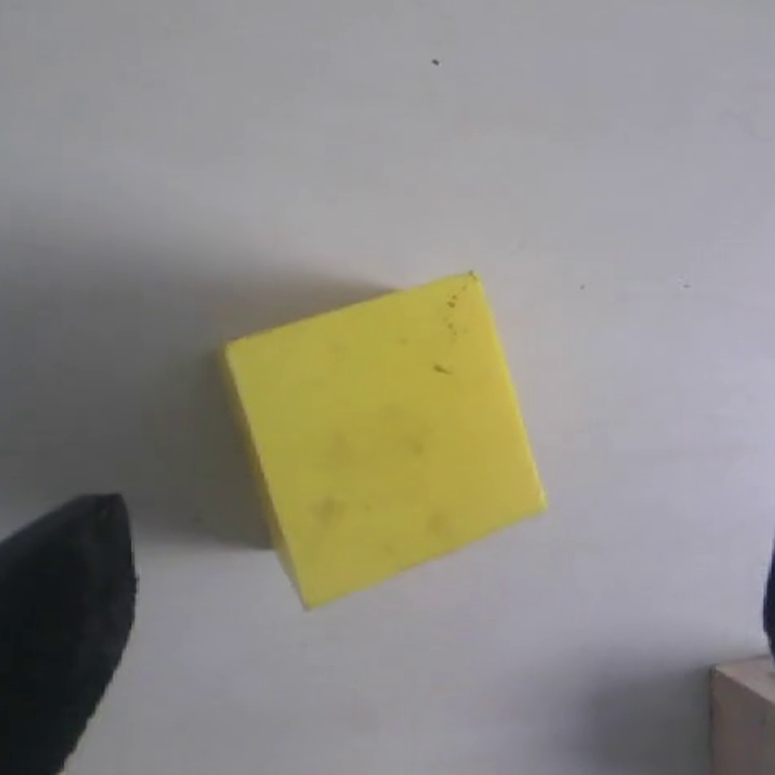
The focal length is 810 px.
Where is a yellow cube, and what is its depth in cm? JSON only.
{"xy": [378, 406], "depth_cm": 17.5}
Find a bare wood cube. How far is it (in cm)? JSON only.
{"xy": [761, 734], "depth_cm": 24.9}
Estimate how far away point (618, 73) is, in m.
0.269
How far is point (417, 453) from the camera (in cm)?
17.8
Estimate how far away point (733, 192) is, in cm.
28.2
